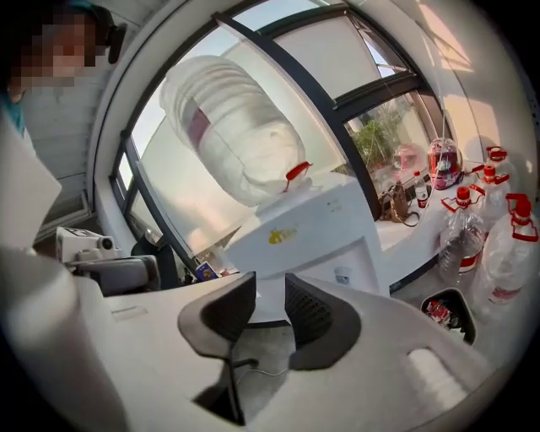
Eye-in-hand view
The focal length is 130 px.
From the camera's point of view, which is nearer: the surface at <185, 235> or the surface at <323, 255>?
The surface at <323, 255> is nearer the lens.

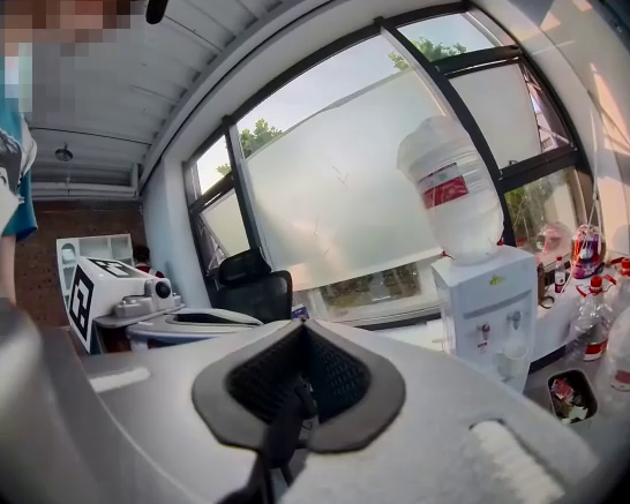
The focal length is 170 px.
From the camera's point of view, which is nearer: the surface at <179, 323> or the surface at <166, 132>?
The surface at <179, 323> is nearer the lens.

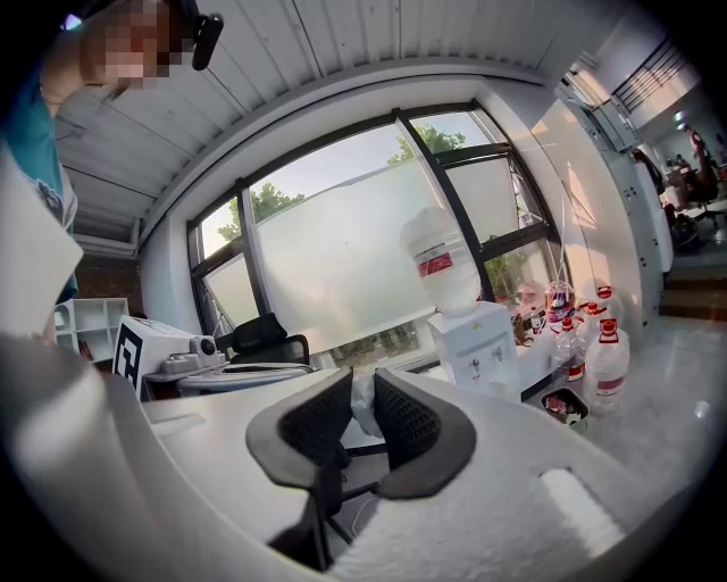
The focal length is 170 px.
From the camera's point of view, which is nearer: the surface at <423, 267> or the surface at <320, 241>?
The surface at <423, 267> is nearer the lens.

